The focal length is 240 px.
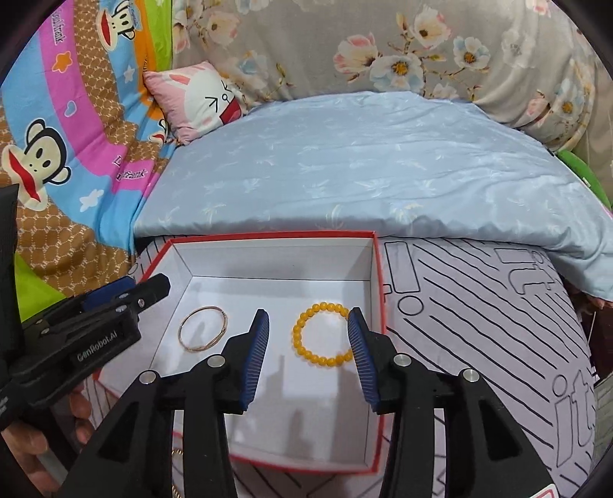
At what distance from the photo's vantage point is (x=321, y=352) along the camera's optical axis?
0.195 metres

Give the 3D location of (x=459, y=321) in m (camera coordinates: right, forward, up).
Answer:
(0.146, 0.189, -0.061)

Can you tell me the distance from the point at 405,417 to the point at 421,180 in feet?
1.090

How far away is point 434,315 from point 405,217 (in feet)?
0.394

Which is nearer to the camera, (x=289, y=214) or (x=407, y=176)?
(x=289, y=214)

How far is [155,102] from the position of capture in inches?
23.29

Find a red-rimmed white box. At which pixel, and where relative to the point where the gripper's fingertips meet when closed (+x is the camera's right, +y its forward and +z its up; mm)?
(377,276), offset (51, 42, 23)

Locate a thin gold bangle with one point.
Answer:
[203,328]

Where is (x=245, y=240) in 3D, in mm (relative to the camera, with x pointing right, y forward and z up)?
(-61, 230, 17)

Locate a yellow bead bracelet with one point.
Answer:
(323,334)

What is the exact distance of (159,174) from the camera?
1.603 ft

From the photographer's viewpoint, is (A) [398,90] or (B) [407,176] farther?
(A) [398,90]

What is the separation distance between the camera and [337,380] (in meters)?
0.175

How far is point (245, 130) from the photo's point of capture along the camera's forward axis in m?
0.638

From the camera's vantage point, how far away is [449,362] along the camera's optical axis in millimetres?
165

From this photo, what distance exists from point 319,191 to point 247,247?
139 millimetres

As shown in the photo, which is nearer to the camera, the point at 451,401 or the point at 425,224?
the point at 451,401

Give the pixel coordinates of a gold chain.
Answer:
(176, 491)

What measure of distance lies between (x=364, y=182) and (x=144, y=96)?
82.6cm

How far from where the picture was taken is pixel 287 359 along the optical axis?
0.195 metres

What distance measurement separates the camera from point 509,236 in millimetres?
233
